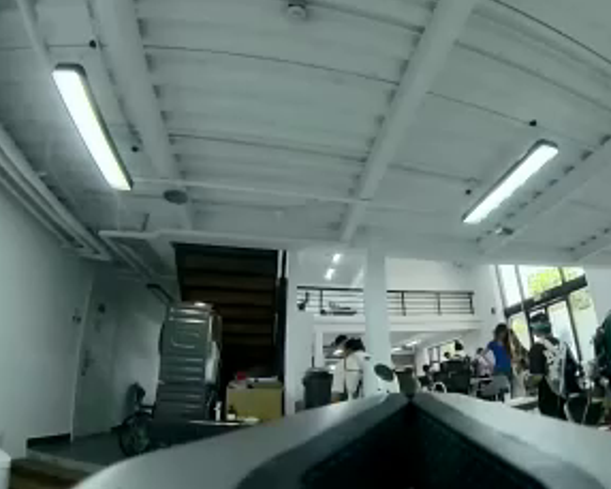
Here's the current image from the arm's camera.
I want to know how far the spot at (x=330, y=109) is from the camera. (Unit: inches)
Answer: Its depth is about 82.5 in.
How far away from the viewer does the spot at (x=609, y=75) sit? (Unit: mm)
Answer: The depth is 1335 mm.
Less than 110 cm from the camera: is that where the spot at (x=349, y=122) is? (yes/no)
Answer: no
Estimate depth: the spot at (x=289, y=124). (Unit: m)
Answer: The spot at (x=289, y=124) sits about 2.268 m away.
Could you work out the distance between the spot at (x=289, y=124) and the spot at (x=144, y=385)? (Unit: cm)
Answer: Approximately 478.8 cm.
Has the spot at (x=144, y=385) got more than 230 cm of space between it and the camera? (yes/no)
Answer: yes
